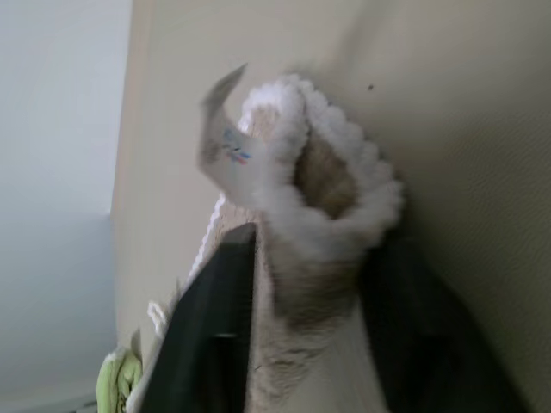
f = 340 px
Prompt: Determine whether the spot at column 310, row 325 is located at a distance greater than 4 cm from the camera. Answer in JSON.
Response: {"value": true}

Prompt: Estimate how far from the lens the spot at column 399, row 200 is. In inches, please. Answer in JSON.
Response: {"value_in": 3.1}

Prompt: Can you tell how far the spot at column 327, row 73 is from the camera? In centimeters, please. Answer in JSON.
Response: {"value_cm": 10.3}

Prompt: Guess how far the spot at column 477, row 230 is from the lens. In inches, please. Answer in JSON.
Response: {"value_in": 2.9}

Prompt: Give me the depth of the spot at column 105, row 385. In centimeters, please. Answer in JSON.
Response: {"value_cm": 48.7}

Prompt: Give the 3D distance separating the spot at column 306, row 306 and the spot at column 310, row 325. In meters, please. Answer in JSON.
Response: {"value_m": 0.008}

